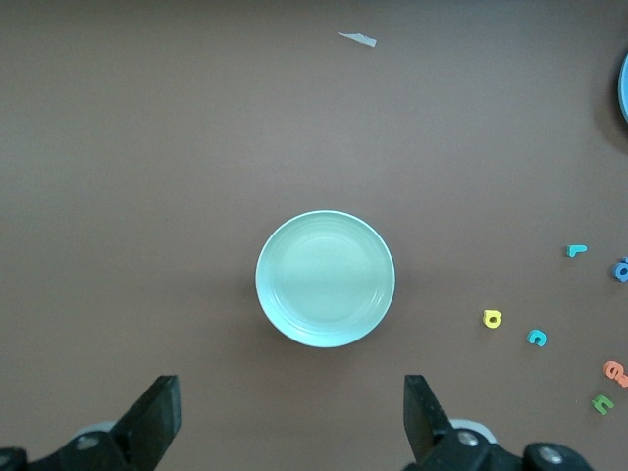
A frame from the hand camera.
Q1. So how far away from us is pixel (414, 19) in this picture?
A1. Approximately 52.8 centimetres.

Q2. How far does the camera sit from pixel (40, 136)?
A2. It's 54.8 centimetres away.

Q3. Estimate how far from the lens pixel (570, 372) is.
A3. It's about 57.4 centimetres away.

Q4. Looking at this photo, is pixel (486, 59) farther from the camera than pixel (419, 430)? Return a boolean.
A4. true

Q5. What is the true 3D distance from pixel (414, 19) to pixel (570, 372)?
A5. About 57.1 centimetres, straight-line.

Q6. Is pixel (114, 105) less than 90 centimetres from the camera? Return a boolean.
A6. true

